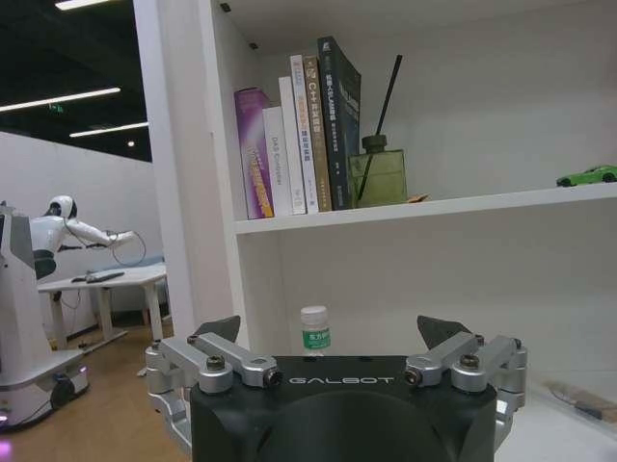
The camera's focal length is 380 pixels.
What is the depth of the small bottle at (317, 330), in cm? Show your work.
True size ≈ 3.8 cm
Opposite edges: (303, 332), (329, 329)
Size in pixels = sqrt((329 - 303)^2 + (332 - 329)^2) = 26 px
Depth = focal length * true size / size in pixels = 380 * 3.8 / 26 = 55.5 cm
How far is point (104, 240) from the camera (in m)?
2.695
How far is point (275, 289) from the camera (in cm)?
71.9
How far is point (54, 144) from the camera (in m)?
3.990
